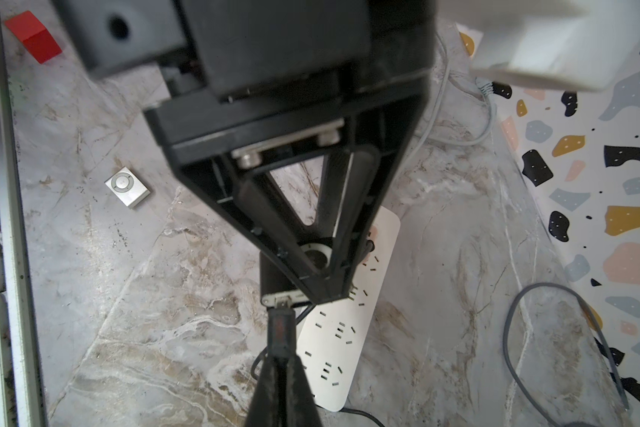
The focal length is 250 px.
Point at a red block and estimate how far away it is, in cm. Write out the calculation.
Position in the image: (33, 36)
Opposite edges: (23, 45), (45, 26)
Apparent span = √((45 - 23)² + (45 - 26)²) = 29 px
Real span ≈ 3.1 cm
Depth = focal length · real span / apparent span = 250 · 3.1 / 29 = 26.7 cm
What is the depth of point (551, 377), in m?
0.36
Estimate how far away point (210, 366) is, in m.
0.28
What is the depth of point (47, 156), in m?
0.29
